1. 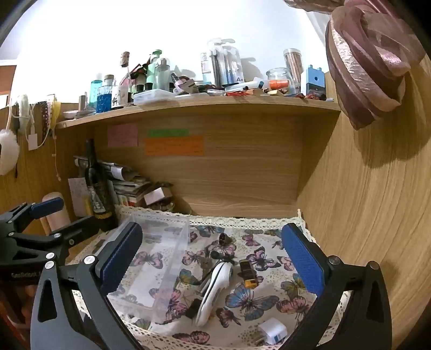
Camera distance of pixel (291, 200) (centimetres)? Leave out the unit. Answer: 51.7
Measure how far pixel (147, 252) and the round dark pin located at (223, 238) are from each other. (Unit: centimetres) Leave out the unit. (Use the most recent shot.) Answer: 20.0
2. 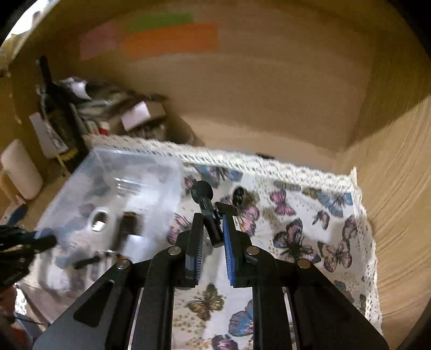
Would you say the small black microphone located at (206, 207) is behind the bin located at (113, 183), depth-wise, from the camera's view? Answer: no
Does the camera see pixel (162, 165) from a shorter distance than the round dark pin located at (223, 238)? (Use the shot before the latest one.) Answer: no
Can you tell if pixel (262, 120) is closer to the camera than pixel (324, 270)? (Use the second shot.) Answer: no
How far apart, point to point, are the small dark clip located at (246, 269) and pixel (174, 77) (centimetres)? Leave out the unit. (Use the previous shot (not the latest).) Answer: 50.5
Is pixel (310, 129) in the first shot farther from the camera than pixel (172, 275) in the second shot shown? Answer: yes
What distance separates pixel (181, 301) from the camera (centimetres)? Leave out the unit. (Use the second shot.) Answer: 15.4
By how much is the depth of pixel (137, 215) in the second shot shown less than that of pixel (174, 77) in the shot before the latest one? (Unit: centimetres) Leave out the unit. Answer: 14.9
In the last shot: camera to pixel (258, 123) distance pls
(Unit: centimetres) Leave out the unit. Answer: 32.5
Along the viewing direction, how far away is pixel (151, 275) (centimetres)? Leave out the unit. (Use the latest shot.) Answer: 5.9
